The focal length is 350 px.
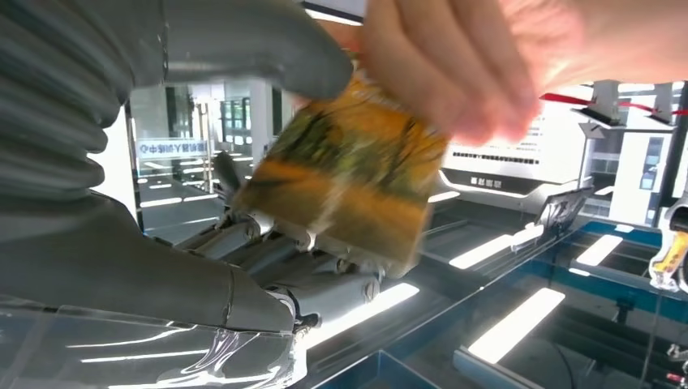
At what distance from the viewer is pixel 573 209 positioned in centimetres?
450.6
